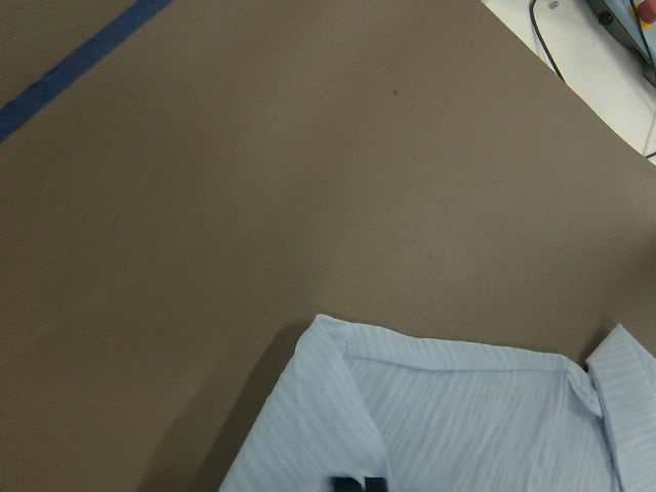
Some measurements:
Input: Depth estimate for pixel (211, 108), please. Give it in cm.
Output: 22.6 centimetres
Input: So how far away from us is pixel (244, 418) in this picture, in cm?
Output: 19.7 centimetres
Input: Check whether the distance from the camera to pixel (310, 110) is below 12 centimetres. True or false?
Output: False
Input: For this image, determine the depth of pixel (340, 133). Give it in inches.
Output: 10.0 inches
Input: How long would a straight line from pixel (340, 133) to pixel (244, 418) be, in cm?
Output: 14.8 centimetres
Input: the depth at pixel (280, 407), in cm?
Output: 19.1 centimetres
